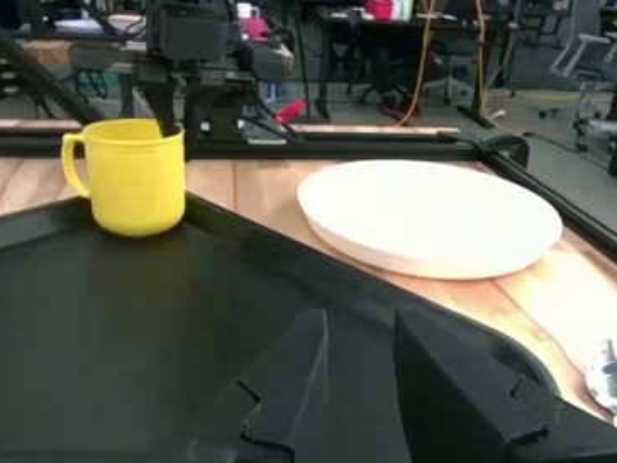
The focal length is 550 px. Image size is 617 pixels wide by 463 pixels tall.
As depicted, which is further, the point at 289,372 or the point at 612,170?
the point at 612,170

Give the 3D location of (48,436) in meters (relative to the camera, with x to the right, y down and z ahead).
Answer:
(-0.139, 0.110, 0.294)

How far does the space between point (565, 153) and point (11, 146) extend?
12.281ft

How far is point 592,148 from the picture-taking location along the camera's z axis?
12.535 feet

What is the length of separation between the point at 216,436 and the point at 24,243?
0.494 meters

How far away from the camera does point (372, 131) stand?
32.37 inches

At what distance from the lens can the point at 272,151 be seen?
0.735 meters

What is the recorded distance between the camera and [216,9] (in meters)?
0.467

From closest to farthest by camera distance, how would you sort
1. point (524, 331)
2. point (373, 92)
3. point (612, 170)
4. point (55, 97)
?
point (524, 331), point (55, 97), point (612, 170), point (373, 92)

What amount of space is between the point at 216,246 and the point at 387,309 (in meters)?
0.177

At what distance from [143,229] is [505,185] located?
0.397 metres

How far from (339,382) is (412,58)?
12.068ft

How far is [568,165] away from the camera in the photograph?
3.516m

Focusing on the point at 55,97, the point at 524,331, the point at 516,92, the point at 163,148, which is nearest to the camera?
the point at 524,331

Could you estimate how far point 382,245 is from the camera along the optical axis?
1.694 feet

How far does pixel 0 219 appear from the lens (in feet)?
1.588

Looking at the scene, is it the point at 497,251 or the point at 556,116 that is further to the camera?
the point at 556,116

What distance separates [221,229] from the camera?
512mm

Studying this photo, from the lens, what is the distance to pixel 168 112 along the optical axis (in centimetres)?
48.9

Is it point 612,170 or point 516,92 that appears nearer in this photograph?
point 612,170

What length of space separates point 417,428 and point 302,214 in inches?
19.26

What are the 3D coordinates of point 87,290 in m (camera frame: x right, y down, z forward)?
(-0.171, 0.046, 0.427)

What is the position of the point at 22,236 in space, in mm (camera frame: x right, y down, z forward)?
(-254, 5, 495)
